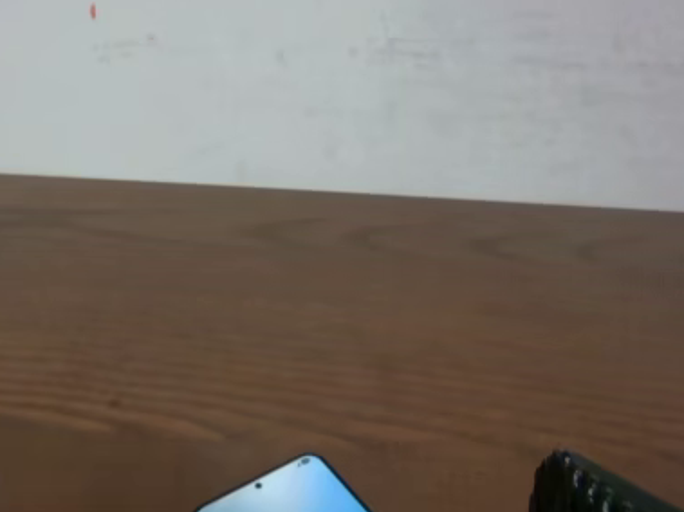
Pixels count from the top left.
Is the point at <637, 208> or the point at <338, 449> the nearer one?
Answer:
The closer one is the point at <338, 449>.
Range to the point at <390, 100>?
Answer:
Looks like 23.1 inches.
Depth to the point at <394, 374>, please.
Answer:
The depth is 15.0 inches.
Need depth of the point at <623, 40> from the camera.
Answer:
Estimated at 23.0 inches.
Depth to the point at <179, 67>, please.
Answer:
Looks like 21.8 inches.
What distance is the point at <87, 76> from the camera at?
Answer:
Maybe 21.6 inches.
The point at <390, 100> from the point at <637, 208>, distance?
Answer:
They're about 11.5 inches apart.
